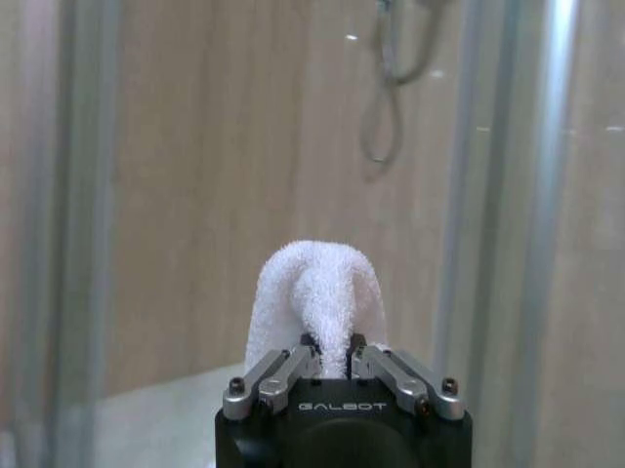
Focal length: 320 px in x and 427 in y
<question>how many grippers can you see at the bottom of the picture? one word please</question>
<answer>one</answer>
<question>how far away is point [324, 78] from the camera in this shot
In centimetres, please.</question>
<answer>81</answer>
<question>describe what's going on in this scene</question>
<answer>a black and silver robot gripper is holding a folded, fluffy white cloth up in front of what looks like a glass shower enclosure. behind it is a beige-brown wall with a grey hose-like loop hanging near the top, and there are blurry vertical metal or glass edges on both sides.</answer>
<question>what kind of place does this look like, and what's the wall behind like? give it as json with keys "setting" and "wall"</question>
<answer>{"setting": "looks like a bathroom shower area", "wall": "beige-brown with a faint vertical grain"}</answer>
